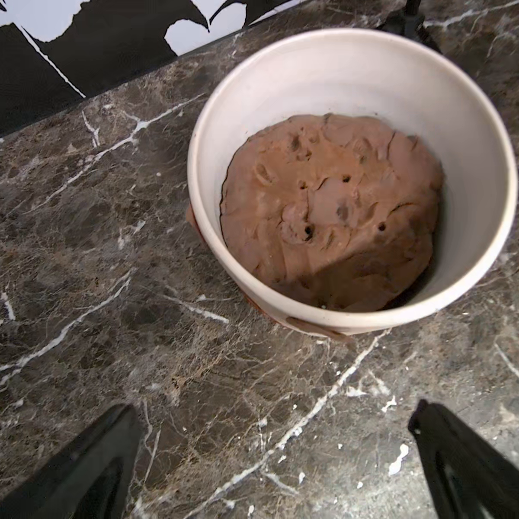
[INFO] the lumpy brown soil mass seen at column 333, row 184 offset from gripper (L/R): Right 4.7 centimeters
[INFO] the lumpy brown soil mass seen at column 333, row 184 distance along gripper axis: 17.5 centimeters
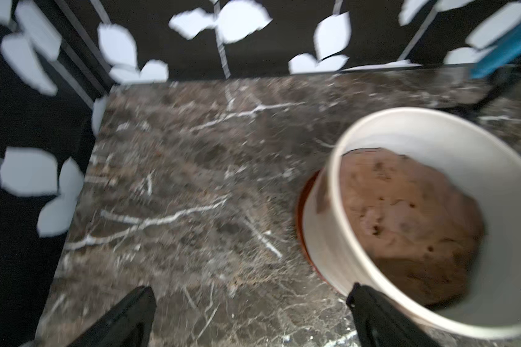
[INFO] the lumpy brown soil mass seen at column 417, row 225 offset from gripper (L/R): Right 19.3 centimeters
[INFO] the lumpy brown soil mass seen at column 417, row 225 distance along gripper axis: 12.9 centimeters
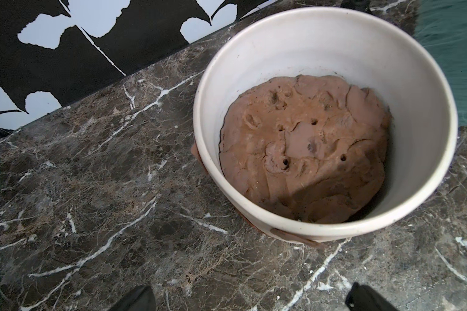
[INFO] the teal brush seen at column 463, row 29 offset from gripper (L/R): Right 17.5 centimeters
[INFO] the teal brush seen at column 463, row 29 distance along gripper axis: 14.0 centimeters
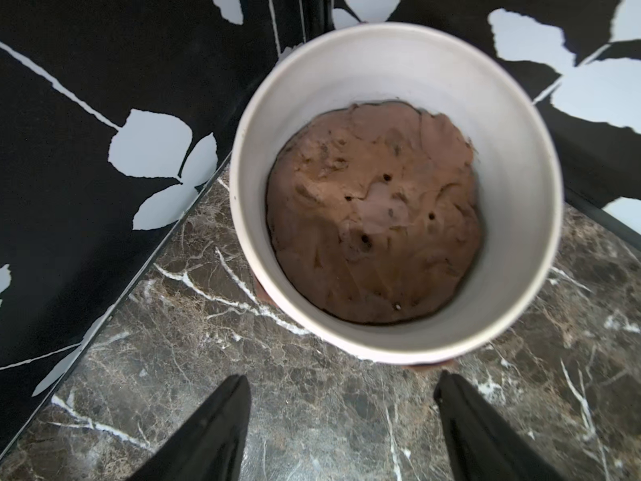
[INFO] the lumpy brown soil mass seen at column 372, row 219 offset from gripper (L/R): Right 2.4 centimeters
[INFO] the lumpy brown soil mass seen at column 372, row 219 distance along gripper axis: 13.7 centimeters
